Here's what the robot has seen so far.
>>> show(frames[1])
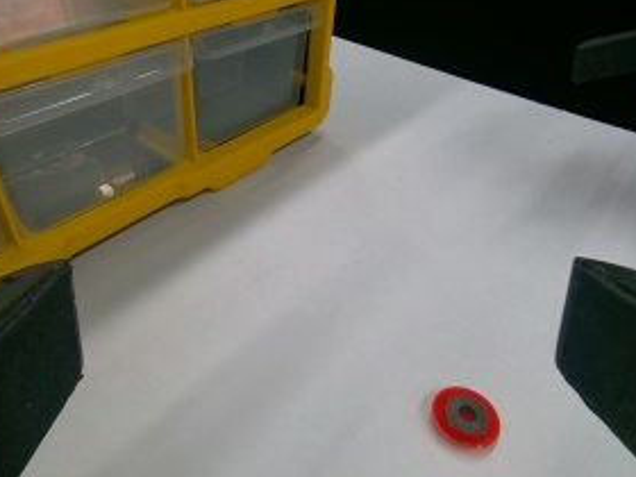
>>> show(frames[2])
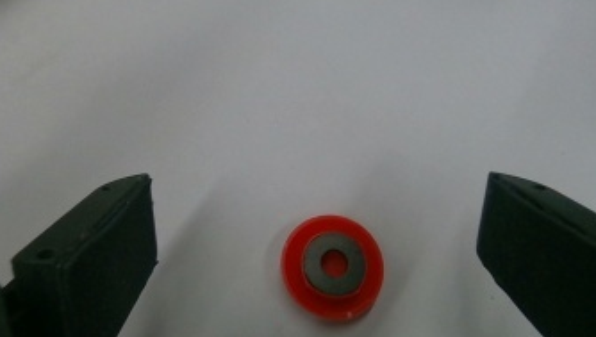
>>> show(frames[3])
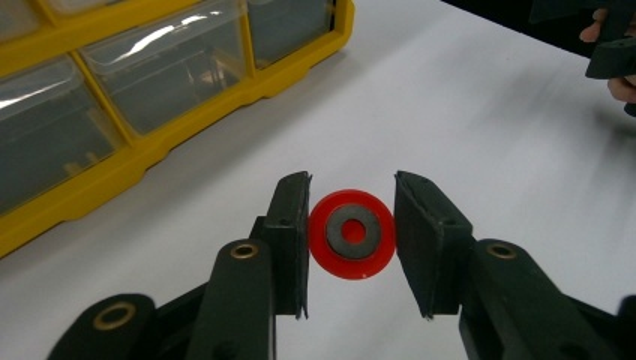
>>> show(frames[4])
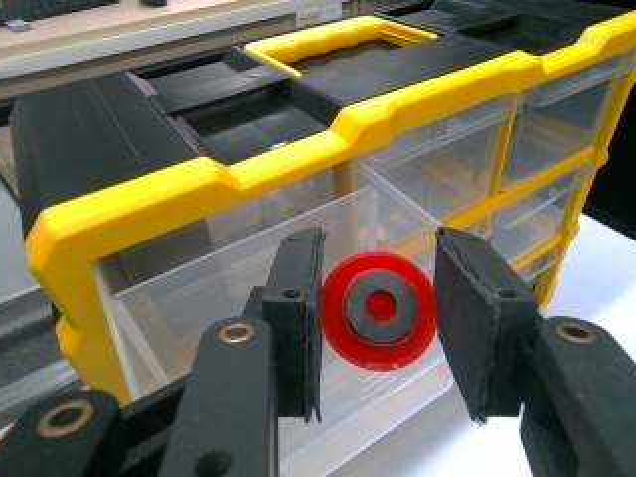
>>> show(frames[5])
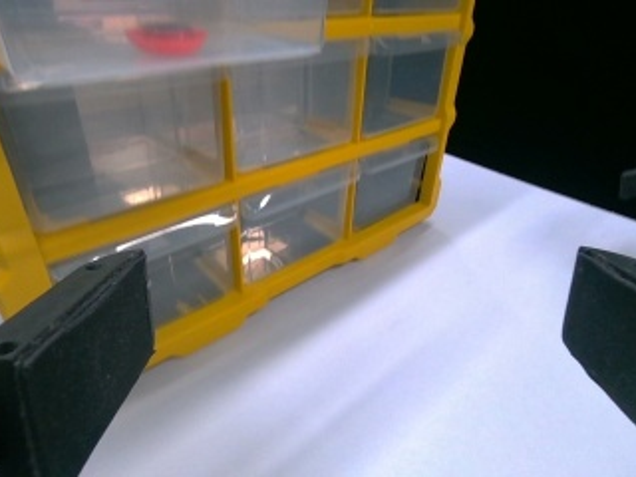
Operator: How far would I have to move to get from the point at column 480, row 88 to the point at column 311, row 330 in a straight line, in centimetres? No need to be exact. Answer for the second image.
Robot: It's about 11 centimeters.
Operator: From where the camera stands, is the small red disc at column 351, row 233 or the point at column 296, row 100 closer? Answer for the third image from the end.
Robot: The small red disc at column 351, row 233.
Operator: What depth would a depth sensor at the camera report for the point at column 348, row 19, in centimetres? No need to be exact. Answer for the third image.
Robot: It's about 34 centimeters away.
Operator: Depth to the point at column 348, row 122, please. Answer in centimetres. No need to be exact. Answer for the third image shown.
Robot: Maybe 31 centimeters.
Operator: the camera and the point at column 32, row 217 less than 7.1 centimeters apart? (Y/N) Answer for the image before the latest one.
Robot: N.
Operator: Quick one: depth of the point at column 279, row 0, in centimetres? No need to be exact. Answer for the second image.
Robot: Its depth is about 16 centimeters.
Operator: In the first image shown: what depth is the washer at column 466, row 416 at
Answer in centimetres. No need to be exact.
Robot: About 22 centimeters from the camera.
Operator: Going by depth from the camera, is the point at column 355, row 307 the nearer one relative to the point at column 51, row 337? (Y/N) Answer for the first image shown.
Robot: N.
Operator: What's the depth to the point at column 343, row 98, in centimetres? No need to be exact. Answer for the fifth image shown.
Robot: Around 33 centimeters.
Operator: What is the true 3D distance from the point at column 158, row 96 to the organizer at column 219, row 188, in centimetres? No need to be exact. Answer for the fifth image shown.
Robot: That's roughly 7 centimeters.
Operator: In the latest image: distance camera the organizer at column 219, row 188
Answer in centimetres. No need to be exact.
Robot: Its depth is about 28 centimeters.
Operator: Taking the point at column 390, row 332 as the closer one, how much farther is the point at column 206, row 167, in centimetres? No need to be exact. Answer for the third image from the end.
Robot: Depth difference is 7 centimeters.
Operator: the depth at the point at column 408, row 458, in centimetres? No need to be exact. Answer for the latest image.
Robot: About 26 centimeters from the camera.
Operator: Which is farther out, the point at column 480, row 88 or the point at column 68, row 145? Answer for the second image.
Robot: The point at column 480, row 88, I'd say.
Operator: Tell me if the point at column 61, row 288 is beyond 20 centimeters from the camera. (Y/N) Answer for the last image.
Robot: N.
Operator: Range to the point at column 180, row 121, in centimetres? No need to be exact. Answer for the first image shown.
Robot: It's 30 centimeters away.
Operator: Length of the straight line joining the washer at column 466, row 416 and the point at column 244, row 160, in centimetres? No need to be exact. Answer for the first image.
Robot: Looks like 22 centimeters.
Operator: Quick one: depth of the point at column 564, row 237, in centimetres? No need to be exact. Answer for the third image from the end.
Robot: Looks like 25 centimeters.
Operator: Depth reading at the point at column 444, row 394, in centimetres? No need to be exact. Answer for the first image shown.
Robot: The point at column 444, row 394 sits about 23 centimeters away.
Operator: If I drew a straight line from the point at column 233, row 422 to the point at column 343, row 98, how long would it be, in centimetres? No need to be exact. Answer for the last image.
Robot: About 24 centimeters.
